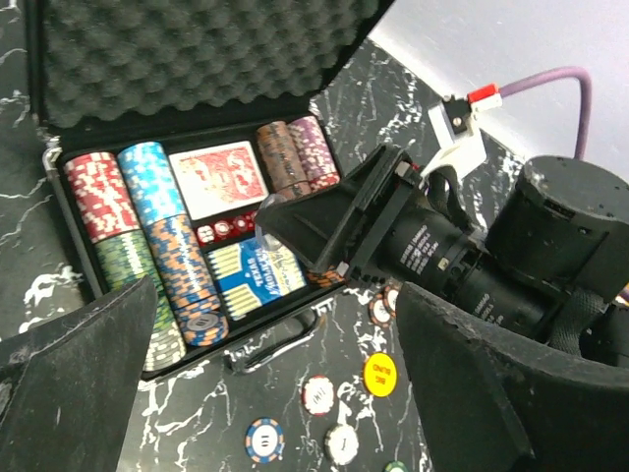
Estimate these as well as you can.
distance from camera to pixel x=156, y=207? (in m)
Somewhere near 0.347m.
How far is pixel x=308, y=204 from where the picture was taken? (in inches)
Approximately 12.5in.
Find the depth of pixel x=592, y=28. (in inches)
Close to 23.7in.
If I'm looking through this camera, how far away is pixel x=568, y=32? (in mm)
It's roughly 615mm from the lens.
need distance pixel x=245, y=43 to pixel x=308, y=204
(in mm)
Roughly 151mm in a straight line.
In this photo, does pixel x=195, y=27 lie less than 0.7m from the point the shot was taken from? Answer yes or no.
Yes
